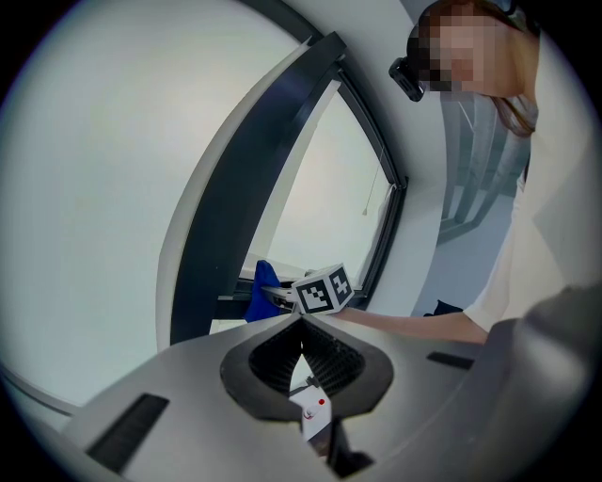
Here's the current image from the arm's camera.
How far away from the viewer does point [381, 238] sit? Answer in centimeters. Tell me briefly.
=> 83.2 centimeters from the camera.
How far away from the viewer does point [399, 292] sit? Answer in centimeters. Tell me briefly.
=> 71.1 centimeters from the camera.
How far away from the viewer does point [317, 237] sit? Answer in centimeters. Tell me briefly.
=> 51.9 centimeters from the camera.
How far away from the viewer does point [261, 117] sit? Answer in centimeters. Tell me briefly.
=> 19.7 centimeters from the camera.
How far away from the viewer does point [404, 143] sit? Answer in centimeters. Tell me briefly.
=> 58.9 centimeters from the camera.
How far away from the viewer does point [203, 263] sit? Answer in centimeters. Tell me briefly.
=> 20.1 centimeters from the camera.
